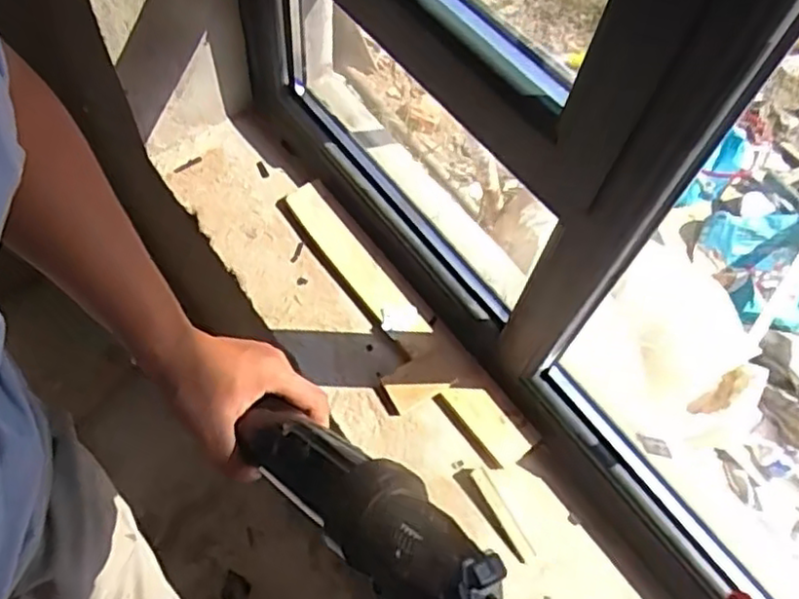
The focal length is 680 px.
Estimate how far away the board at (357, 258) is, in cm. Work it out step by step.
Opposite edges: (293, 191), (410, 333)
Actual size ≈ 28.9 cm
Size in the image = √((410 - 293)² + (333 - 191)²) = 184 px
Depth = focal length · actual size / size in the image = 680 · 28.9 / 184 = 106.8 cm
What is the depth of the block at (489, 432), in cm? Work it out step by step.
Opposite edges: (450, 387), (517, 463)
Actual size ≈ 14.0 cm
Size in the image = √((517 - 450)² + (463 - 387)²) = 101 px
Depth = focal length · actual size / size in the image = 680 · 14.0 / 101 = 94.3 cm
